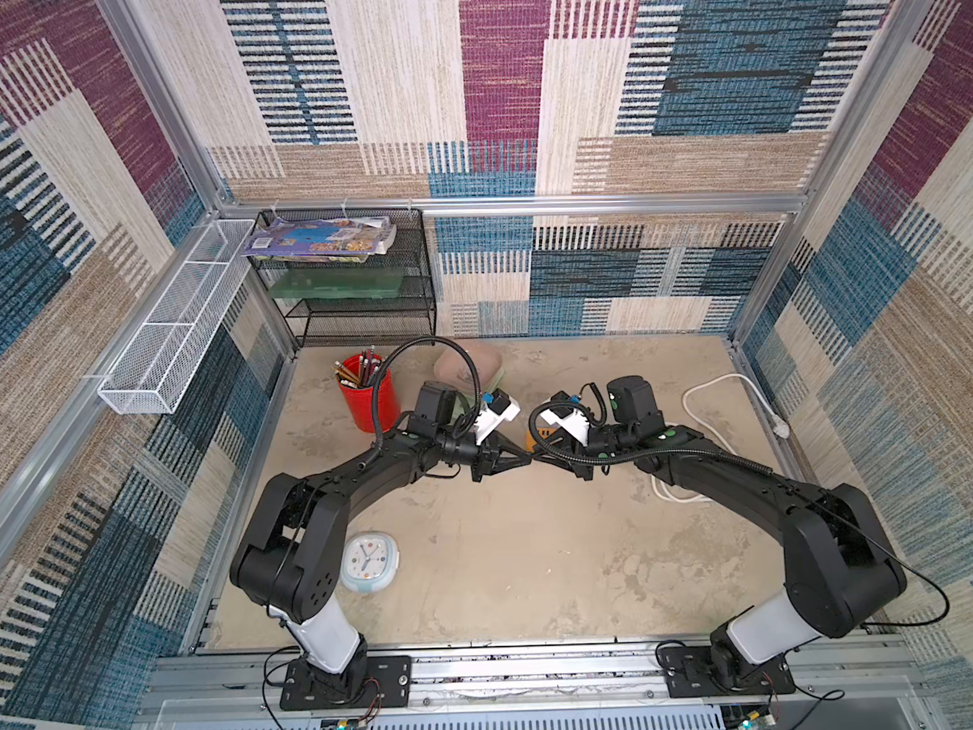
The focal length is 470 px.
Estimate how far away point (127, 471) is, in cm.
72.3
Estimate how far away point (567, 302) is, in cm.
119.5
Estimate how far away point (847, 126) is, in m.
0.839
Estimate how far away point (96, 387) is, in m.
0.633
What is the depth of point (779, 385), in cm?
111.3
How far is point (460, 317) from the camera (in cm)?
121.9
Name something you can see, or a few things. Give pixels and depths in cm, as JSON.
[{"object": "green folder in shelf", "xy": [297, 283], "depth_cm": 100.8}, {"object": "black wire mesh shelf", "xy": [388, 296], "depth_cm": 95.1}, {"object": "aluminium front rail", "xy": [191, 697], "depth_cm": 74.0}, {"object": "colourful magazine on shelf", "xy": [353, 239], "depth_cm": 83.0}, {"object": "white wire mesh basket", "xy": [144, 378], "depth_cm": 70.6}]
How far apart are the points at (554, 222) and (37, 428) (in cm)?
91.6
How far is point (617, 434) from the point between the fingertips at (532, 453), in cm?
15.4
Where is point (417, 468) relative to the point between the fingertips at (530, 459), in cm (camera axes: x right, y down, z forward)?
-17.4, -1.0, -14.1
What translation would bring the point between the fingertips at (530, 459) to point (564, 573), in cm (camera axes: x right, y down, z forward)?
6.6, 21.6, 4.4
